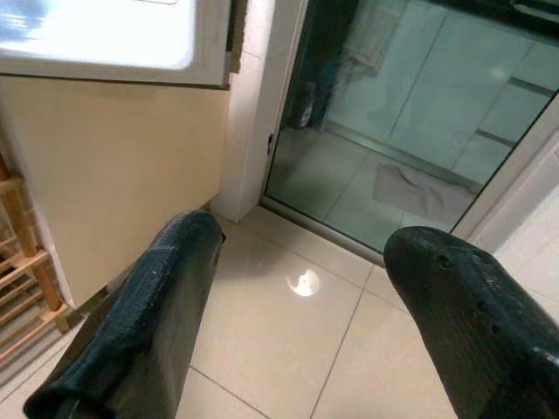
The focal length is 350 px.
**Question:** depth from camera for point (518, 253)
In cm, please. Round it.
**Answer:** ~80 cm.

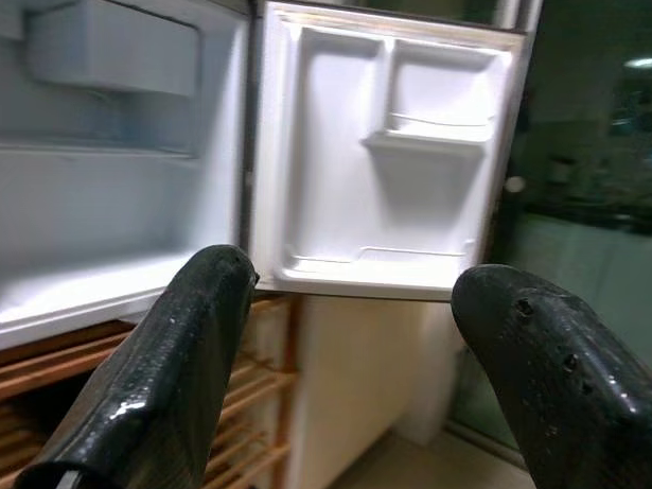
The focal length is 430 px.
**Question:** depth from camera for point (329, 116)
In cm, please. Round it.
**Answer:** ~61 cm.

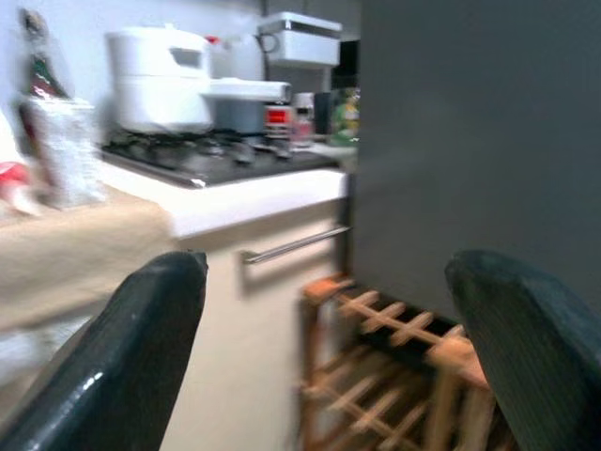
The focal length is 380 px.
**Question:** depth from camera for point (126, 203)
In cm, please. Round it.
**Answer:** ~37 cm.

